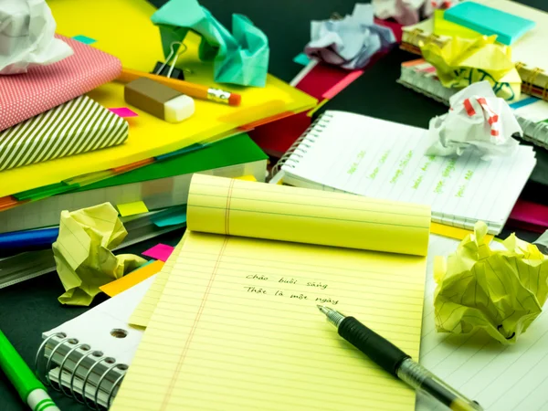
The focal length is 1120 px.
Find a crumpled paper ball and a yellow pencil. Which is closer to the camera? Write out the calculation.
Crumpled paper ball: at (490, 287), depth ≈ 53.9 cm
Yellow pencil: at (184, 87), depth ≈ 70.3 cm
Comparison: 53.9 < 70.3
Closer to the camera: crumpled paper ball
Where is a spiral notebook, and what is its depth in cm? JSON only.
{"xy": [406, 169], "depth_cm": 66.8}
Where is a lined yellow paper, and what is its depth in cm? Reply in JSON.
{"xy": [273, 313], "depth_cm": 54.7}
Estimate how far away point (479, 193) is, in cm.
64.5
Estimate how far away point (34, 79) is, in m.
0.653
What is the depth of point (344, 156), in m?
0.677
